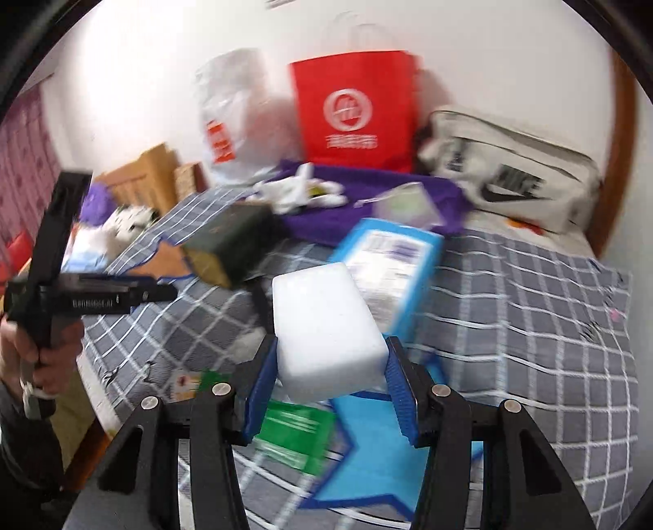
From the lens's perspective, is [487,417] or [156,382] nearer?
[487,417]

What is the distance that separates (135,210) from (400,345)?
1.577m

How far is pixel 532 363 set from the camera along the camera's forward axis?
172 mm

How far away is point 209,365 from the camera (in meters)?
0.221

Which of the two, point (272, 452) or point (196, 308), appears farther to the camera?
point (196, 308)

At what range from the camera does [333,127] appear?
427 mm

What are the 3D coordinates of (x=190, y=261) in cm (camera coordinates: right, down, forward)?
(-18.9, -2.1, 29.8)

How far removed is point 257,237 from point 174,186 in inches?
33.85

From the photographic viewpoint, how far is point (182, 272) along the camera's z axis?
1.101ft

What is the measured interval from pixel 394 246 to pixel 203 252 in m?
0.210

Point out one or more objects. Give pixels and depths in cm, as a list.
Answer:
- blue tissue pack [392,261]: 22.0 cm
- green packet [293,432]: 16.7 cm
- grey checked bedspread [529,310]: 21.9 cm

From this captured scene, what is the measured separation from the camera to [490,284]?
24.8cm

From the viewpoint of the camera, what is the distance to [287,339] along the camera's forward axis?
112 millimetres

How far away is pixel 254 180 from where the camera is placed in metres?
0.521

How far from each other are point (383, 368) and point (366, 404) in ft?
0.328

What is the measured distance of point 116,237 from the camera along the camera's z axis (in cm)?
91.1

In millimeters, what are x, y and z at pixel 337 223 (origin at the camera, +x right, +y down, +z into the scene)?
(7, -69, 313)
